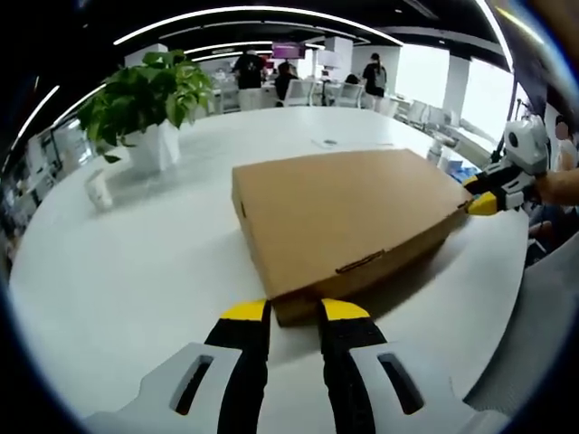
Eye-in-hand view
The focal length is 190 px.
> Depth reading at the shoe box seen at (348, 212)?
Relative to the camera, the shoe box seen at (348, 212) sits at a depth of 14.9 centimetres.
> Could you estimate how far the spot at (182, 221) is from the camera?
The distance between the lens and the spot at (182, 221) is 26.4 centimetres.
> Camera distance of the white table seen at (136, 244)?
The white table seen at (136, 244) is at a depth of 22.2 centimetres.
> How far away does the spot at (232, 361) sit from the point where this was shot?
As far as I can tell, the spot at (232, 361) is 5.3 centimetres from the camera.
